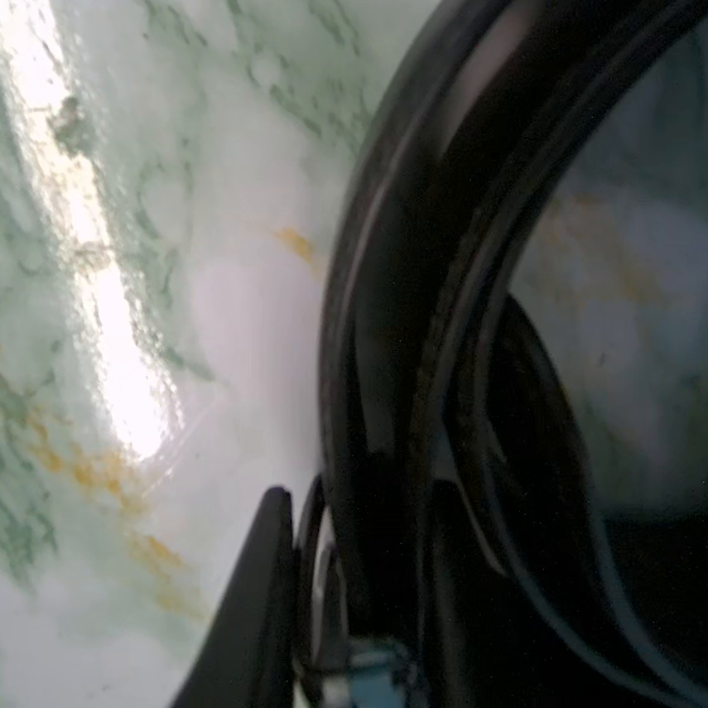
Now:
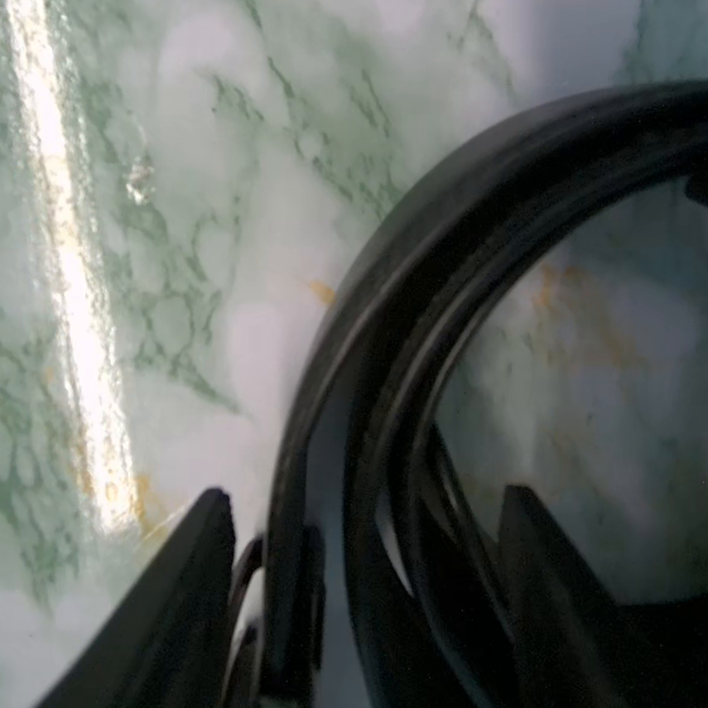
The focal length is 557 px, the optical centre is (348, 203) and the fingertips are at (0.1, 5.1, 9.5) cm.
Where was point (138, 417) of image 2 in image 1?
[101, 391]
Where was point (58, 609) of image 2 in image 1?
[41, 587]
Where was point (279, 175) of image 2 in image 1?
[232, 109]
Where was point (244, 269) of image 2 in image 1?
[201, 222]
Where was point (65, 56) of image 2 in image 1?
out of view
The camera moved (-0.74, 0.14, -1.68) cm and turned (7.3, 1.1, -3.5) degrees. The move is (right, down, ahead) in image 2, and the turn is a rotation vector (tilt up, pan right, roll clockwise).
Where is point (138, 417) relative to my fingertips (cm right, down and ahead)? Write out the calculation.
Same point in image 1: (101, 391)
Lens distortion: small
With the camera's turn undone = (101, 391) rotated by (-7.3, -1.1, 3.5) degrees = (61, 459)
Parallax in x = 61 - 138 = -77 px
Pixels from centre = 61 - 348 = -287 px
Depth = (focal length * move right - pixels from centre * move ahead) / parallax = (557 * (-0.74) - (-287) * (-1.68)) / (-77) = (-412.18 - 482.16) / (-77) = -894.34 / (-77) = 11.6 cm
Right of the camera ~ -4.4 cm
Down from the camera ~ 4.2 cm
From the fingertips = (right, down, depth) - fingertips = (-4.4, 4.2, 11.6) - (0.1, 5.1, 9.5) = (-4.5, -0.9, 2.1) cm
If I closed now, would that point be between the fingertips? no
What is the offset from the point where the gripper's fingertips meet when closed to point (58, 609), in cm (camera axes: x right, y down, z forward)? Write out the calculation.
Same point in image 1: (41, 587)
Lens distortion: small
With the camera's turn undone = (41, 587) rotated by (-7.3, -1.1, 3.5) degrees = (-34, 685)
Parallax in x = -34 - 58 = -92 px
Pixels from centre = -34 - 348 = -382 px
Depth = (focal length * move right - pixels from centre * move ahead) / parallax = (557 * (-0.74) - (-382) * (-1.68)) / (-92) = (-412.18 - 641.76) / (-92) = -1053.94 / (-92) = 11.5 cm
Right of the camera ~ -6.1 cm
Down from the camera ~ 7.9 cm
From the fingertips = (right, down, depth) - fingertips = (-6.1, 7.9, 11.5) - (0.1, 5.1, 9.5) = (-6.2, 2.8, 2.0) cm
If I closed now, would that point be between the fingertips? no
